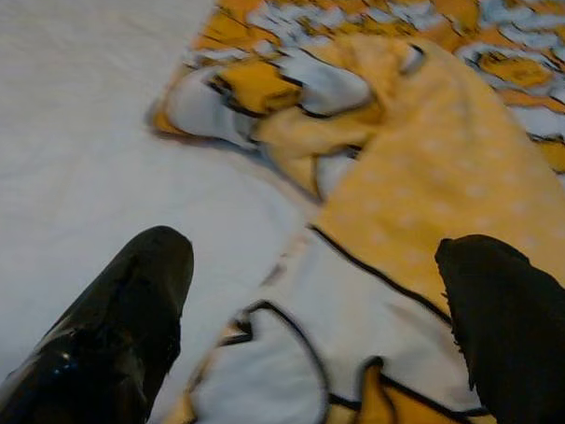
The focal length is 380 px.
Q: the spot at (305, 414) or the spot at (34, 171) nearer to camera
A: The closer one is the spot at (305, 414).
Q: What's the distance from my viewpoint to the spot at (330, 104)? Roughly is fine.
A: The depth is 374 mm.
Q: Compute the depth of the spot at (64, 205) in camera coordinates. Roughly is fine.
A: Maybe 352 mm.
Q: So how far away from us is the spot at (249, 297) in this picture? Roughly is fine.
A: Somewhere near 275 mm.
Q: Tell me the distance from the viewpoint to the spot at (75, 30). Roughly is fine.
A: 687 mm or so.
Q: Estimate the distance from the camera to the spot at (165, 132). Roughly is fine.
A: Looks like 435 mm.
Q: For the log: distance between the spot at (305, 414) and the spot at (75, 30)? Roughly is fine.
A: It's about 748 mm.
